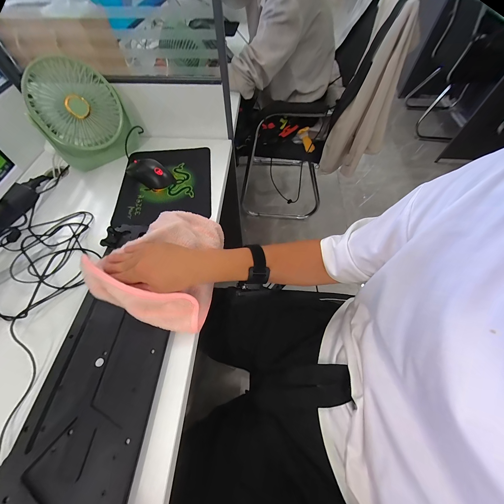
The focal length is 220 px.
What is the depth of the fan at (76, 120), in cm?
49.1
